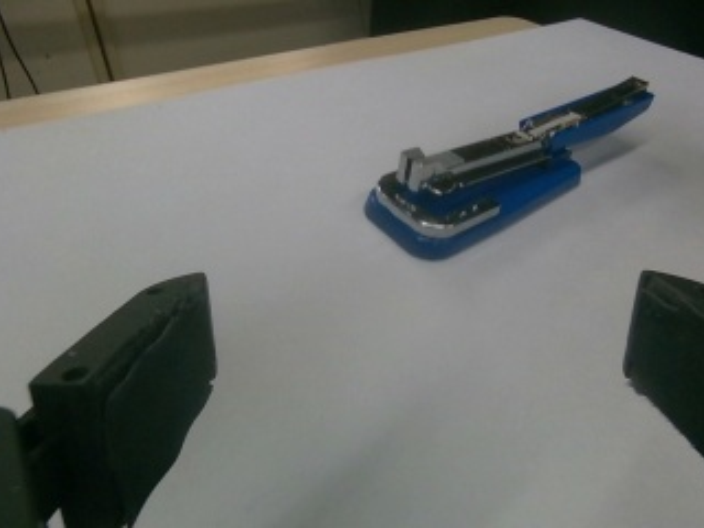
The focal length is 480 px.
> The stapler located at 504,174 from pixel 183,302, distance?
about 20.9 centimetres
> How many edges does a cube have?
12 edges
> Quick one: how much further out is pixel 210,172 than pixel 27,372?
about 10.0 centimetres
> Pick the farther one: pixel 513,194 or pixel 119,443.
pixel 513,194
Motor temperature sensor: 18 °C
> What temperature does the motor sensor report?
18 °C
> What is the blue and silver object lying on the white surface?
A stapler
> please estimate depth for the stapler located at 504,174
about 25.2 centimetres
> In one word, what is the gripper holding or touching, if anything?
Nothing
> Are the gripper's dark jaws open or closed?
Open, spread wide apart
